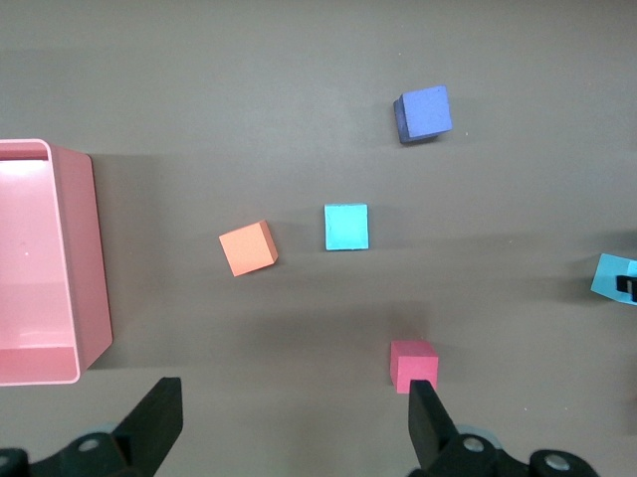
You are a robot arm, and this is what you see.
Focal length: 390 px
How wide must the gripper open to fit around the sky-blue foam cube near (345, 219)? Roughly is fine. 6cm
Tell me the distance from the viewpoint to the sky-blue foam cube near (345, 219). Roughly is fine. 53cm
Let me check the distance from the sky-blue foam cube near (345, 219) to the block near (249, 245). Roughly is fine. 14cm
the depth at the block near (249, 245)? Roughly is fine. 53cm
